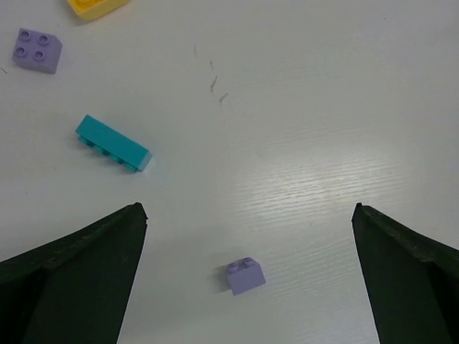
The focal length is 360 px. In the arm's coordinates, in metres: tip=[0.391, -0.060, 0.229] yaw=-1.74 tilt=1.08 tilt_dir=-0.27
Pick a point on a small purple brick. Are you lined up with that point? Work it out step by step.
Small purple brick: at (36, 52)
Going straight down, the gripper lands at: (218, 230)
Error right in the image ≈ -0.170 m
Error up in the image ≈ 0.161 m
Image right, in the arm's axes = (cos(yaw), sin(yaw)) = (cos(-1.74), sin(-1.74)) = (-0.168, -0.986)
Image up, in the arm's axes = (-sin(yaw), cos(yaw)) = (0.986, -0.168)
Move = error right × image right + error up × image up = -0.170 × (-0.168, -0.986) + 0.161 × (0.986, -0.168) = (0.187, 0.141) m
Goal = tip + move = (0.391, -0.060) + (0.187, 0.141) = (0.578, 0.081) m
Length of the move = √(0.187² + 0.141²) = 0.234 m
Lined up (within 0.02 m)? 0.234 ≥ 0.02, so no
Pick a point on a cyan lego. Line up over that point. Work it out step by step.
Cyan lego: at (98, 135)
Going straight down, the gripper lands at: (218, 230)
Error right in the image ≈ -0.109 m
Error up in the image ≈ 0.083 m
Image right, in the arm's axes = (cos(yaw), sin(yaw)) = (cos(-1.74), sin(-1.74)) = (-0.168, -0.986)
Image up, in the arm's axes = (-sin(yaw), cos(yaw)) = (0.986, -0.168)
Move = error right × image right + error up × image up = -0.109 × (-0.168, -0.986) + 0.083 × (0.986, -0.168) = (0.100, 0.094) m
Goal = tip + move = (0.391, -0.060) + (0.100, 0.094) = (0.491, 0.034) m
Length of the move = √(0.100² + 0.094²) = 0.137 m
Lined up before moving (within 0.02 m)? 0.137 ≥ 0.02, so no
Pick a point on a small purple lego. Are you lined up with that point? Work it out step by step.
Small purple lego: at (245, 274)
Going straight down, the gripper lands at: (218, 230)
Error right in the image ≈ 0.023 m
Error up in the image ≈ -0.041 m
Image right, in the arm's axes = (cos(yaw), sin(yaw)) = (cos(-1.74), sin(-1.74)) = (-0.168, -0.986)
Image up, in the arm's axes = (-sin(yaw), cos(yaw)) = (0.986, -0.168)
Move = error right × image right + error up × image up = 0.023 × (-0.168, -0.986) + (-0.041) × (0.986, -0.168) = (-0.044, -0.016) m
Goal = tip + move = (0.391, -0.060) + (-0.044, -0.016) = (0.347, -0.076) m
Length of the move = √((-0.044)² + (-0.016)²) = 0.047 m
Lined up (within 0.02 m)? 0.047 ≥ 0.02, so no
